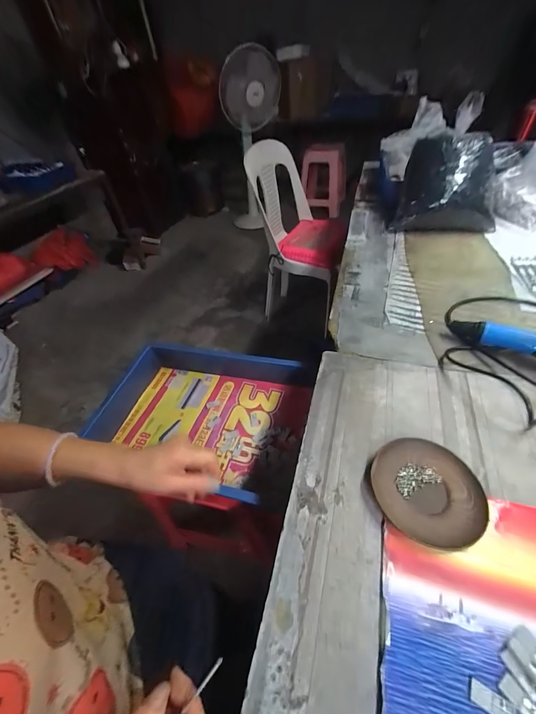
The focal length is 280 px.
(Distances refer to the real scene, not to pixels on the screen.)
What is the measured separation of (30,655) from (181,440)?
0.20m

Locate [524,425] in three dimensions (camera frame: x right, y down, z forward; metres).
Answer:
(0.340, 0.091, 0.376)

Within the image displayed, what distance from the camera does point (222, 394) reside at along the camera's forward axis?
65.4 cm

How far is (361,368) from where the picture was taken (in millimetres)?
462

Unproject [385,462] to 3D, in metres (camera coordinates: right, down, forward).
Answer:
(0.143, 0.128, 0.346)

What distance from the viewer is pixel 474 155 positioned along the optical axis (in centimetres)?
68.2

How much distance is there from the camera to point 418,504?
316mm

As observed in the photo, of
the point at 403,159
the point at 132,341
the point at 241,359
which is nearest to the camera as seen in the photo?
the point at 241,359

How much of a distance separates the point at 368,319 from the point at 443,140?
548 millimetres

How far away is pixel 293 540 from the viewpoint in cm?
30.3

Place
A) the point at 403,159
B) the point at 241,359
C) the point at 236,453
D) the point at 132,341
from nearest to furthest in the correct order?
the point at 236,453 → the point at 241,359 → the point at 403,159 → the point at 132,341

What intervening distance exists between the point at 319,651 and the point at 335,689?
0.02 metres

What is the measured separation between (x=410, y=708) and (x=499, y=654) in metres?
0.09

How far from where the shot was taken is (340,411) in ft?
1.33

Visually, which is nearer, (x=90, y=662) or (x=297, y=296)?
(x=90, y=662)

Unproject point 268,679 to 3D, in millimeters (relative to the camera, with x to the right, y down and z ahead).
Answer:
(0, 269, 237)

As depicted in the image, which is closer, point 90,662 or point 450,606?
point 90,662

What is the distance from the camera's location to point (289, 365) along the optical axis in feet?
2.00

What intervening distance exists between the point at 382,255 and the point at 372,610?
69.2 cm

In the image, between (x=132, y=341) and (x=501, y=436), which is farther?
(x=132, y=341)

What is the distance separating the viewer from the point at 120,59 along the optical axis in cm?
189.8

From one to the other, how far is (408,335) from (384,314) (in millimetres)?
65

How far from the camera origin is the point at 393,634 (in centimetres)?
24.9
